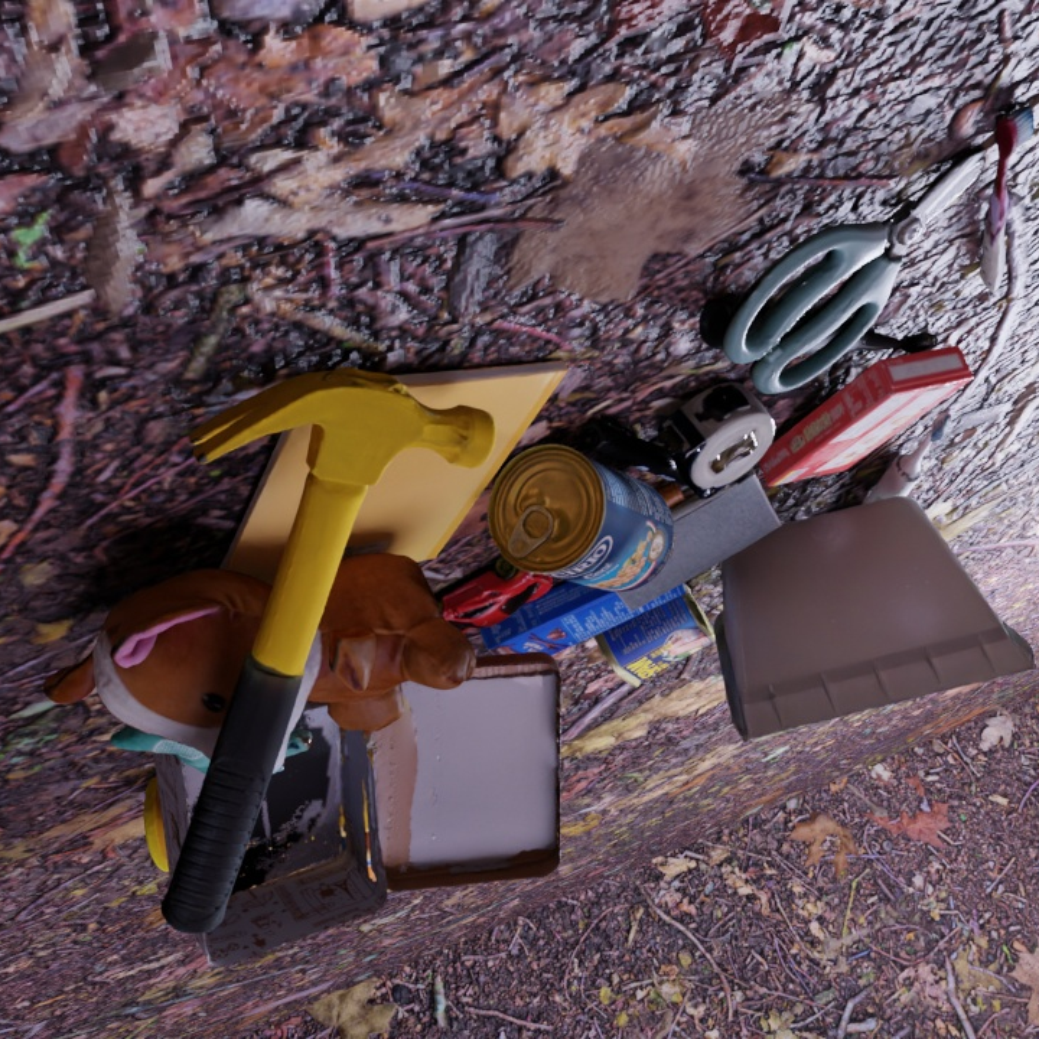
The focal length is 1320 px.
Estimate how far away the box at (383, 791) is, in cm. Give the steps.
Edges: (167, 858), (560, 745)
Real size across the line of sight ~ 28.2 cm
Size in the image = sqrt((560 - 167)**2 + (858 - 745)**2) = 409 px
Depth = focal length * real size / size in the image = 1320 * 28.2 / 409 = 91.0 cm
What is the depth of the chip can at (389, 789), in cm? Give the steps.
Edges: (144, 806), (412, 806)
Real size across the line of sight ~ 20.2 cm
Size in the image = 412 - 144 = 268 px
Depth = focal length * real size / size in the image = 1320 * 20.2 / 268 = 99.5 cm
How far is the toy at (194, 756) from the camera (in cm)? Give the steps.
Edges: (114, 747), (310, 748)
Real size across the line of sight ~ 11.4 cm
Size in the image = sqrt((310 - 114)**2 + (748 - 747)**2) = 196 px
Depth = focal length * real size / size in the image = 1320 * 11.4 / 196 = 76.8 cm
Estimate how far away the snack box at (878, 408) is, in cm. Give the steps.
Edges: (764, 482), (960, 348)
Real size across the line of sight ~ 16.0 cm
Size in the image = sqrt((960 - 764)**2 + (482 - 348)**2) = 237 px
Depth = focal length * real size / size in the image = 1320 * 16.0 / 237 = 89.1 cm
